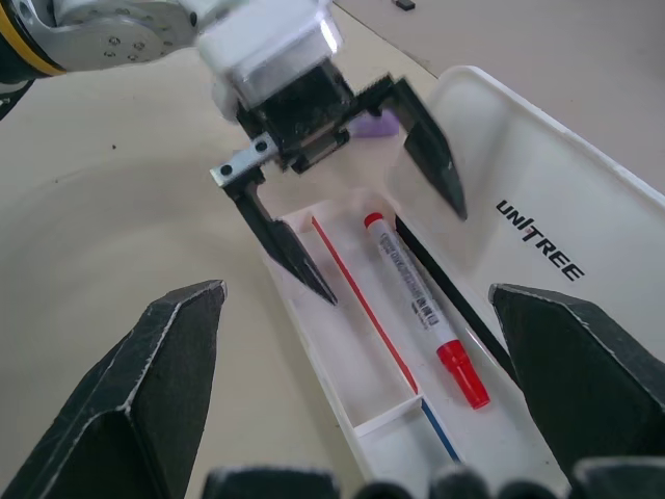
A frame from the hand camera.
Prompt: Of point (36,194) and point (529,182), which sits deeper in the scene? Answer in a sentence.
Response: Between point (36,194) and point (529,182), the greater distance from the camera belongs to point (36,194).

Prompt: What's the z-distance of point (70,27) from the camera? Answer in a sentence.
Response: The distance from the camera to point (70,27) is 200 millimetres.

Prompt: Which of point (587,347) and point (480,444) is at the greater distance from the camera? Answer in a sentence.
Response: Comparing point (587,347) with point (480,444), the object at greater depth is point (480,444).

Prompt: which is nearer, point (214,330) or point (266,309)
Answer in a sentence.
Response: Of the two, point (214,330) and point (266,309), the one nearest the camera is point (214,330).

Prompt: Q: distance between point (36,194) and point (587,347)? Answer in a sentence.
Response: The actual distance between point (36,194) and point (587,347) is close to 368 millimetres.

